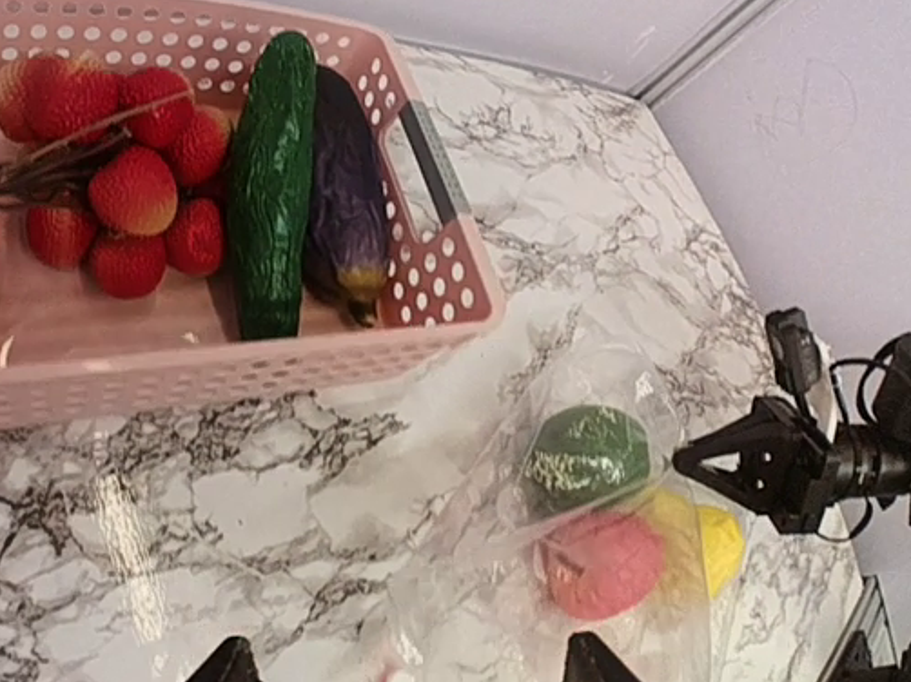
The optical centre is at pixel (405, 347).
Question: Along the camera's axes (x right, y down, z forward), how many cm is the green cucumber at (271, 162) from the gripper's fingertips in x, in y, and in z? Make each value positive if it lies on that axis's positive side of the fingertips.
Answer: [-6.2, -13.7, 17.2]

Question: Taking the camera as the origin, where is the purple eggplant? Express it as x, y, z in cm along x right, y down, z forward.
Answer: [-3.0, -5.5, 31.2]

